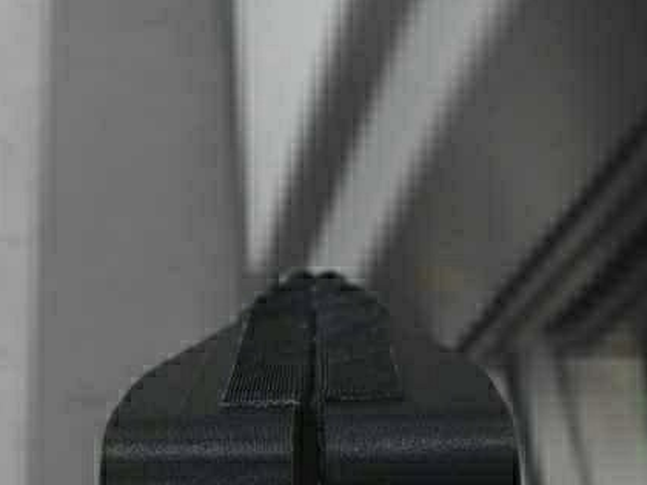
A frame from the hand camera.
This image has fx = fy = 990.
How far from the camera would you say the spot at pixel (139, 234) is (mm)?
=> roughly 916mm
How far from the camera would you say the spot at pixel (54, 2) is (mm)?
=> roughly 1031mm
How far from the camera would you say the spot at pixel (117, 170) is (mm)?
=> roughly 946mm
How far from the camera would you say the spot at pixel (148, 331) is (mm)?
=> roughly 865mm
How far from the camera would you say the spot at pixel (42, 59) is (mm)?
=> roughly 996mm
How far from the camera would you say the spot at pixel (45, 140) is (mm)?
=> roughly 952mm
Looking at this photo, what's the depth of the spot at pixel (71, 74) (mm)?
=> roughly 993mm
